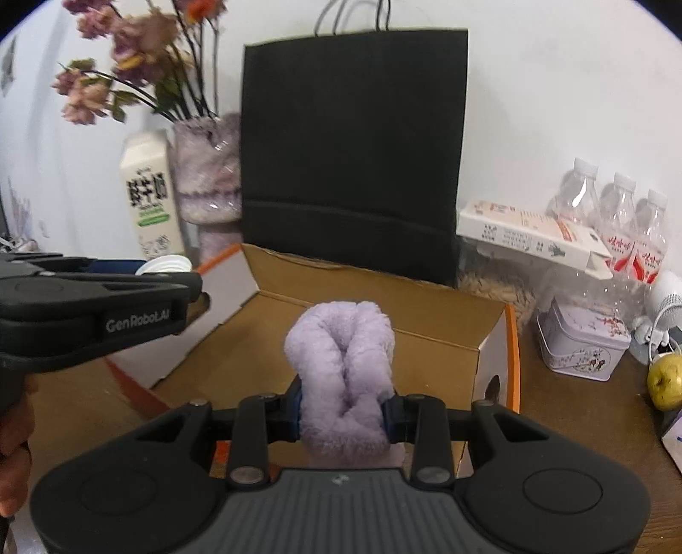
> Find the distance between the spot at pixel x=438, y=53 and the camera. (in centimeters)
19.9 centimeters
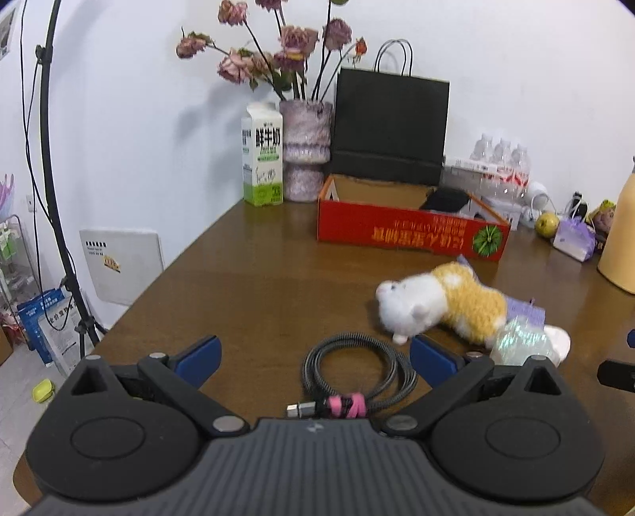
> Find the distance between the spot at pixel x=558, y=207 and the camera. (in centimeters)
70.9 centimeters
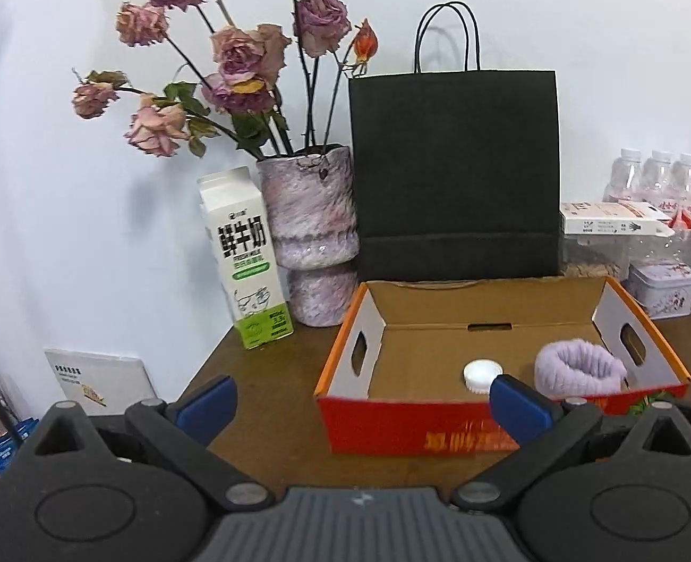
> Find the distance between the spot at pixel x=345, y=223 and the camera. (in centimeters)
50.2 centimeters
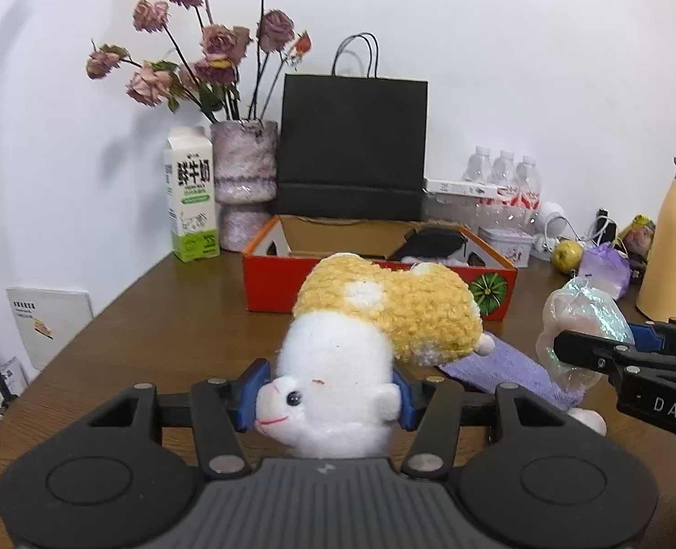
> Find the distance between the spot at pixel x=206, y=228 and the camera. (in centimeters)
55.8 centimeters
